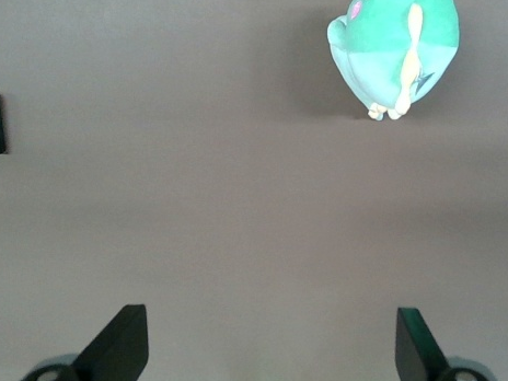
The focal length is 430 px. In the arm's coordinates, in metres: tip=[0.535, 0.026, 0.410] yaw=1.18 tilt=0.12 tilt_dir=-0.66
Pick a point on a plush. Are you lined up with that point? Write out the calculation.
Plush: at (394, 42)
Spot straight below the gripper: (302, 137)
Error right in the image ≈ 0.086 m
Error up in the image ≈ 0.112 m
Image right, in the arm's axes = (cos(yaw), sin(yaw)) = (cos(1.18), sin(1.18)) = (0.381, 0.925)
Image up, in the arm's axes = (-sin(yaw), cos(yaw)) = (-0.925, 0.381)
Move = error right × image right + error up × image up = 0.086 × (0.381, 0.925) + 0.112 × (-0.925, 0.381) = (-0.071, 0.122) m
Target = tip + move = (0.535, 0.026) + (-0.071, 0.122) = (0.464, 0.148) m
Length of the move = √((-0.071)² + 0.122²) = 0.141 m
Lined up (within 0.02 m)? 0.141 ≥ 0.02, so no
